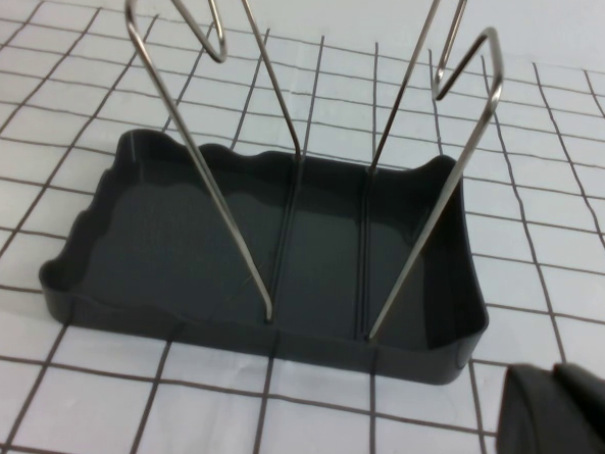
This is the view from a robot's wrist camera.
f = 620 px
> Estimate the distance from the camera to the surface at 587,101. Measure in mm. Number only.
569
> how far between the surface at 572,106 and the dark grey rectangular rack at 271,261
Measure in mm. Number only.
350
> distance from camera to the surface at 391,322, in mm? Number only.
331
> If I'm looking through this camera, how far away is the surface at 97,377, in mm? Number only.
283
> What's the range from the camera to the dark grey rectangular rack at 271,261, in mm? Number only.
355
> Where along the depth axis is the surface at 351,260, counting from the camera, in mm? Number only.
364
